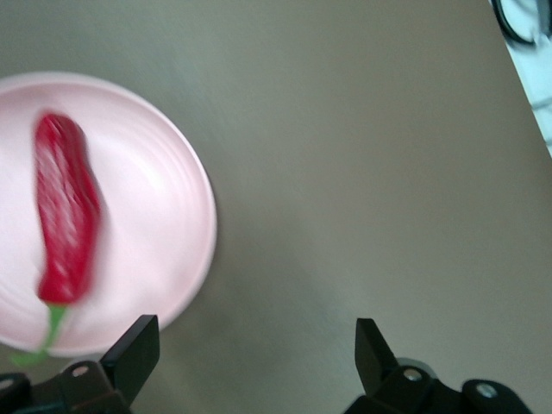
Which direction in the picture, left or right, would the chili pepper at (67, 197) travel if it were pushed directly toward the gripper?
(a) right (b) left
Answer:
a
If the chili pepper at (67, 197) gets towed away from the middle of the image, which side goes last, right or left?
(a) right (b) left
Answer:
a
